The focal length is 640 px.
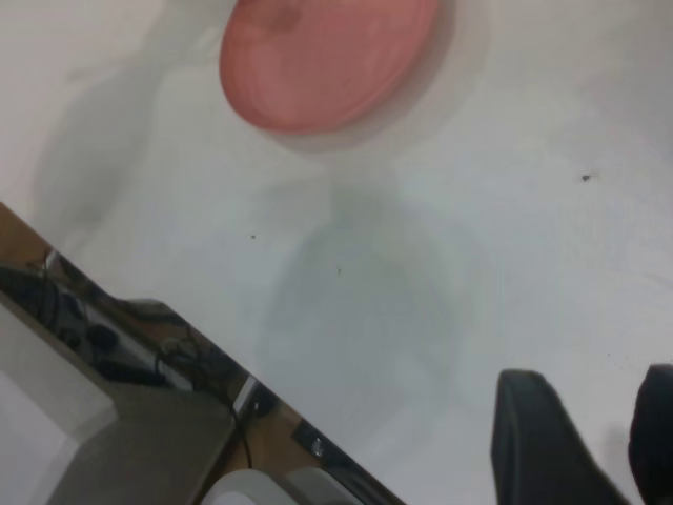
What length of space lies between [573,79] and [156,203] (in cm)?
35.5

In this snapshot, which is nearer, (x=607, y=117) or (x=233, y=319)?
(x=607, y=117)

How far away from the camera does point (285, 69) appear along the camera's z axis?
53.5cm

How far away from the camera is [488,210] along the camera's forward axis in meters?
0.442

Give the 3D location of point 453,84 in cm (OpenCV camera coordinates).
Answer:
(9.1, -12.9, 47.9)

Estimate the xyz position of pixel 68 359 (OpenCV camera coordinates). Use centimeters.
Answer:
(-44.7, 17.3, 110.0)

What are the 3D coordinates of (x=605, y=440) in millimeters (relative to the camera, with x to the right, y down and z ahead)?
(159, 106, 376)

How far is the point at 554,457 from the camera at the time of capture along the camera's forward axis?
0.090 metres

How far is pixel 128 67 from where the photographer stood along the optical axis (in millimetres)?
634

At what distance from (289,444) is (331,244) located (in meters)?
1.053

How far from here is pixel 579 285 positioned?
1.326 ft

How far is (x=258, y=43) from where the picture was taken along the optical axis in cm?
54.9

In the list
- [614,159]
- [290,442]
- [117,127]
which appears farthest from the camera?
[290,442]

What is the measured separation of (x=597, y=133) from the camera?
16.71 inches

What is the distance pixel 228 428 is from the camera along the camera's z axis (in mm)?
1404

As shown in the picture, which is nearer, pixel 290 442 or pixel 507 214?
pixel 507 214

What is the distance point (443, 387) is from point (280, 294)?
146 millimetres

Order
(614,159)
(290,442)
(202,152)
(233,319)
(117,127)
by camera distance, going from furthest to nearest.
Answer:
(290,442) > (117,127) > (202,152) > (233,319) > (614,159)

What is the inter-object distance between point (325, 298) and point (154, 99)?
0.906ft

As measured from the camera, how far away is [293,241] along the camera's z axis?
1.646 feet

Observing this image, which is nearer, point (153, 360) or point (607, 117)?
point (607, 117)

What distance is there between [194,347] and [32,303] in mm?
420

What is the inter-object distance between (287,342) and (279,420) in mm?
1039
